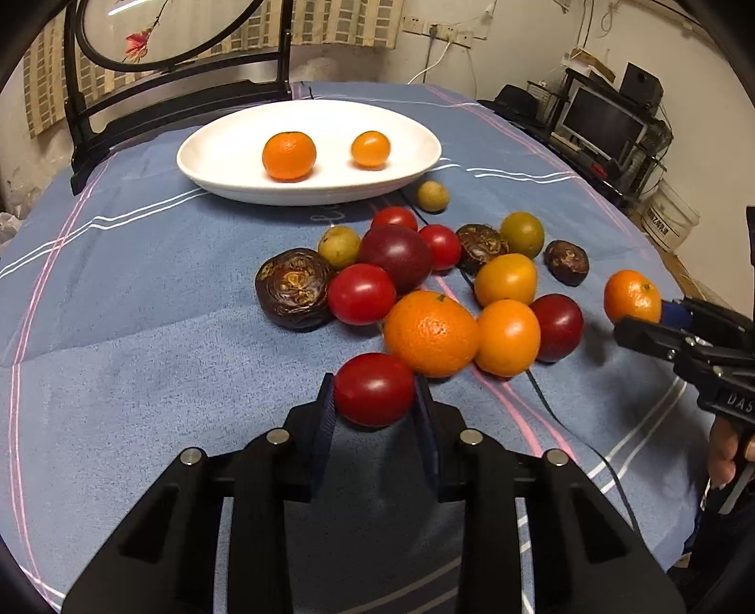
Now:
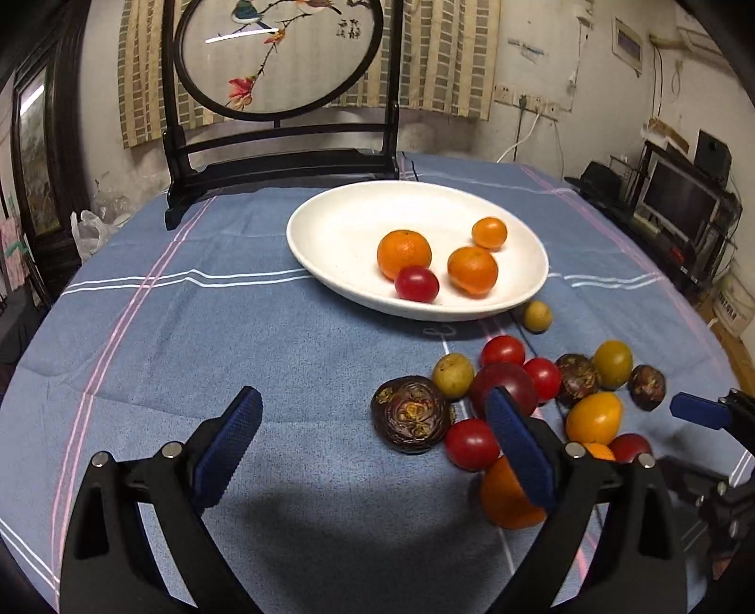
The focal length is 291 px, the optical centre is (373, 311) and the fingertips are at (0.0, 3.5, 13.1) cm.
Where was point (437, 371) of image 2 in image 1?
[320, 243]
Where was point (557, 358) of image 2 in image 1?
[457, 229]
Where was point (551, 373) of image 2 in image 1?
[448, 239]
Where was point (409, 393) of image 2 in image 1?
[289, 263]
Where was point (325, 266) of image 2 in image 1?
[211, 175]
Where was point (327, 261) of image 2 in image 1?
[214, 172]
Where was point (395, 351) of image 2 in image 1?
[282, 238]
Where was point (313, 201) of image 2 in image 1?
[204, 129]
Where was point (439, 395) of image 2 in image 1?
[321, 262]
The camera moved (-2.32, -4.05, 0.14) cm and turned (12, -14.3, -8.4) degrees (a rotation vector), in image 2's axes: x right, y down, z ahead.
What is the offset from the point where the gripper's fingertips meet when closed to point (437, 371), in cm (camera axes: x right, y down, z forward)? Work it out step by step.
In image 1: (320, 243)
Lens distortion: small
Corrected for the turn = (320, 243) rotated by (-12, 14.3, 8.4) degrees = (399, 304)
Parallax in y = 304 - 371 = -67 px
Pixels from centre = 304 - 311 = -7 px
Depth = (focal length × move down - pixels from centre × move ahead) / parallax = (291 × (-4.05) - (-7) × 0.14) / (-67) = (-1178.55 - (-0.98)) / (-67) = -1177.57 / (-67) = 17.6 cm
Right of the camera ≈ 4.0 cm
Down from the camera ≈ 3.8 cm
Offset = (right, down, depth) - fingertips = (4.0, 3.8, 17.6) - (0.0, 3.5, 13.1) = (4.0, 0.3, 4.5) cm
Is that point where the fingertips would close? no
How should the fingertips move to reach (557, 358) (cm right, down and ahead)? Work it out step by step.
In image 1: (457, 229)
Lens distortion: too large to triangulate
Estimated depth ≈ 18.2 cm
Right of the camera ≈ 13.7 cm
Down from the camera ≈ 3.5 cm
Offset = (right, down, depth) - fingertips = (13.7, 3.5, 18.2) - (0.0, 3.5, 13.1) = (13.7, 0.0, 5.1) cm
Is that point where the fingertips would close? no
